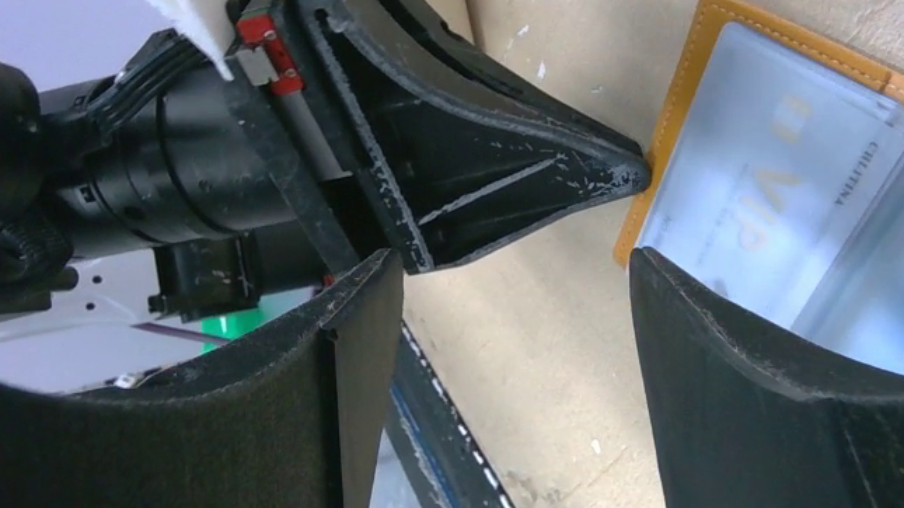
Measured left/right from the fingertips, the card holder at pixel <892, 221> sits 0.087 m to the right.
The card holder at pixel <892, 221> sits 0.139 m from the camera.
